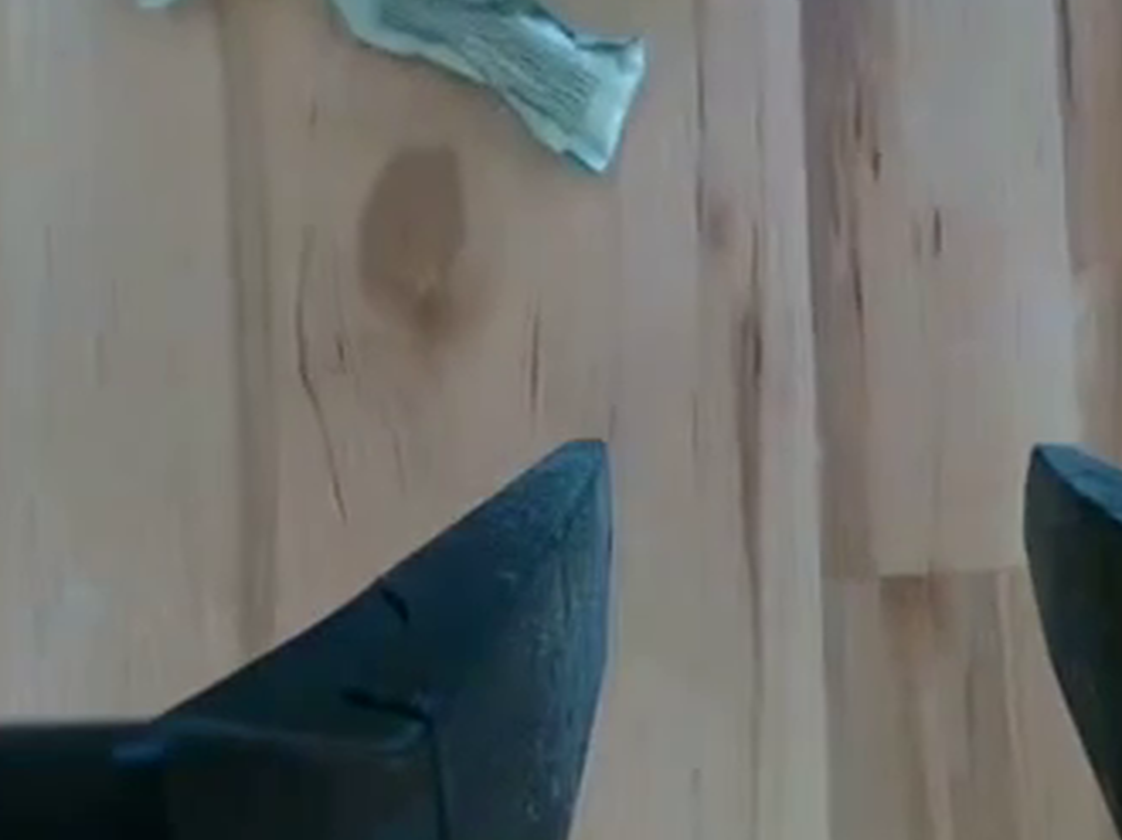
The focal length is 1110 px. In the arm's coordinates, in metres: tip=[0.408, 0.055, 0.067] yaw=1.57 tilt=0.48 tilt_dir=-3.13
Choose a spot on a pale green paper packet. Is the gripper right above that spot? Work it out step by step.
Pale green paper packet: pixel (433, 1)
Where the gripper would land: (797, 462)
Error right in the image ≈ -0.060 m
Error up in the image ≈ 0.075 m
Image right, in the arm's axes = (cos(yaw), sin(yaw)) = (cos(1.57), sin(1.57)) = (0.001, 1.000)
Image up, in the arm's axes = (-sin(yaw), cos(yaw)) = (-1.000, 0.001)
Move = error right × image right + error up × image up = -0.060 × (0.001, 1.000) + 0.075 × (-1.000, 0.001) = (-0.075, -0.060) m
Goal = tip + move = (0.408, 0.055) + (-0.075, -0.060) = (0.333, -0.005) m
Length of the move = √((-0.075)² + (-0.060)²) = 0.096 m
Lined up (within 0.02 m)? 0.096 ≥ 0.02, so no
